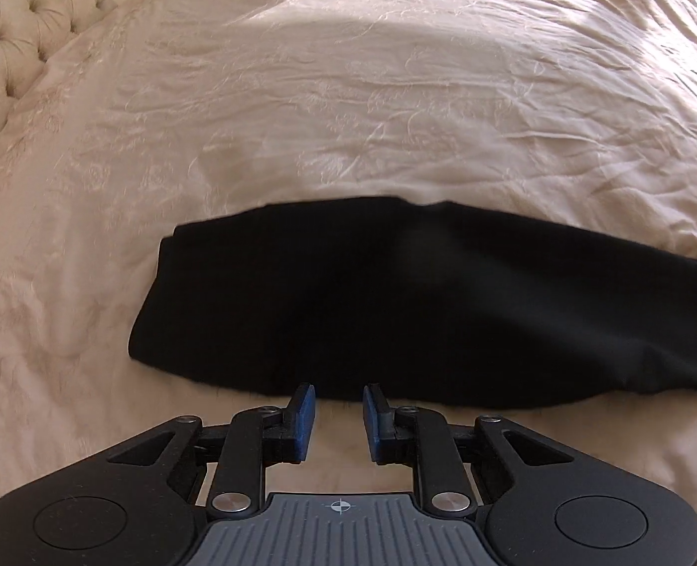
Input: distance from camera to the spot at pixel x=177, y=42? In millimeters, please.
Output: approx. 554 millimetres
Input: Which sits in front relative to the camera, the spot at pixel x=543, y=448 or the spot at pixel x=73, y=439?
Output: the spot at pixel x=543, y=448
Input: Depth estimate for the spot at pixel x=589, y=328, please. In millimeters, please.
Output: approx. 227 millimetres
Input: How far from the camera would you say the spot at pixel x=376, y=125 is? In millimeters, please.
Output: approx. 361 millimetres
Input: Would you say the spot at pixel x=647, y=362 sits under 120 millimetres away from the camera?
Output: no
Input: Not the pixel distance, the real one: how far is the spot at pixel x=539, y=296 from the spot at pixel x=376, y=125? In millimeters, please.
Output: approx. 235 millimetres
